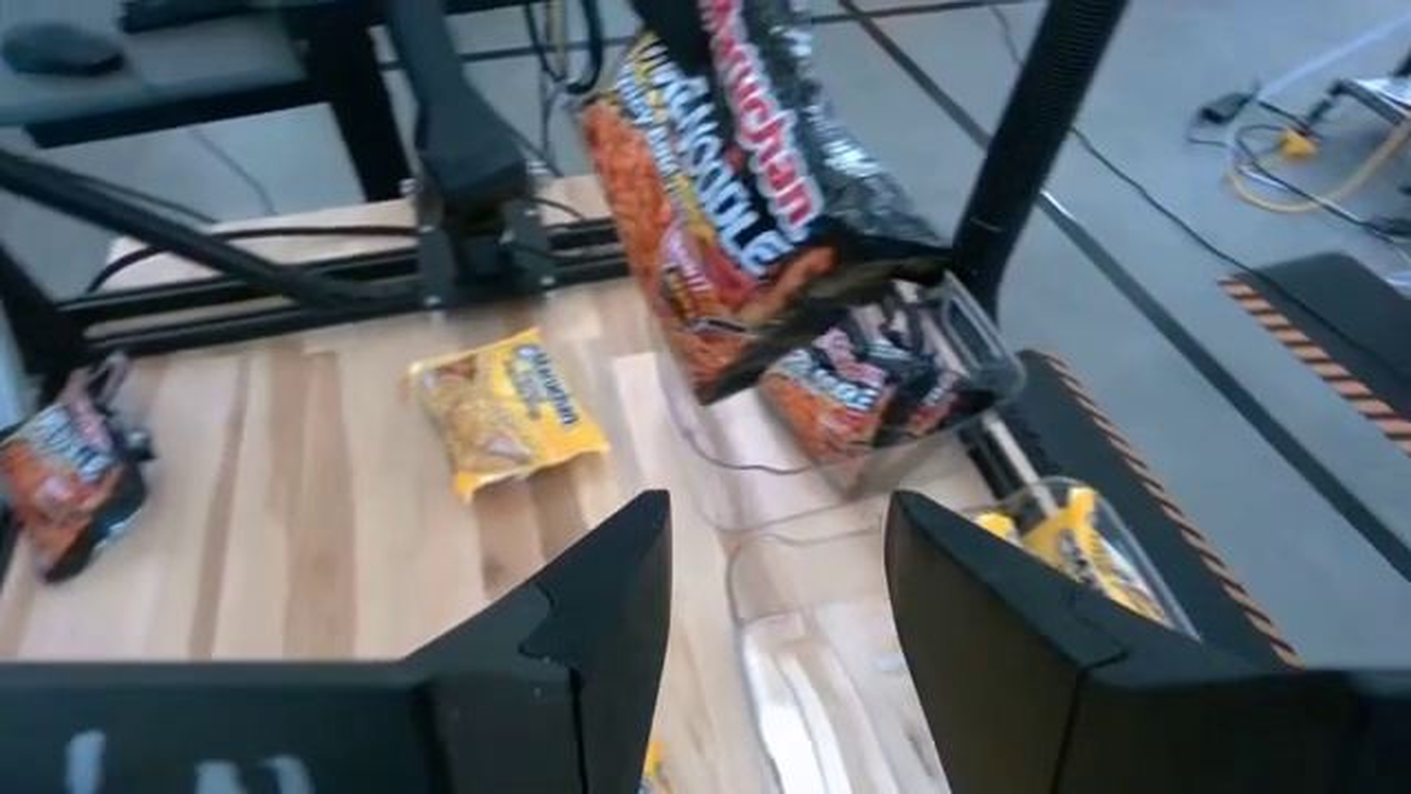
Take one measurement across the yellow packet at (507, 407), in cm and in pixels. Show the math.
Physical size ≈ 10.3 cm
Opposite edges: (440, 431), (565, 387)
Size in the image = √((565 - 440)² + (431 - 387)²) = 133 px
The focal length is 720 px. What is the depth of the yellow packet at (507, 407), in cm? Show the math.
Depth = focal length × physical size / size in the image = 720 × 10.3 / 133 = 55.8 cm
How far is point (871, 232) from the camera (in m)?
0.214
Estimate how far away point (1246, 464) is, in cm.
160.1
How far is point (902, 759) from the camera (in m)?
0.455
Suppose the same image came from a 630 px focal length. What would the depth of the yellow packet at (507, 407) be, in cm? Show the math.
Depth = focal length × physical size / size in the image = 630 × 10.3 / 133 = 48.8 cm
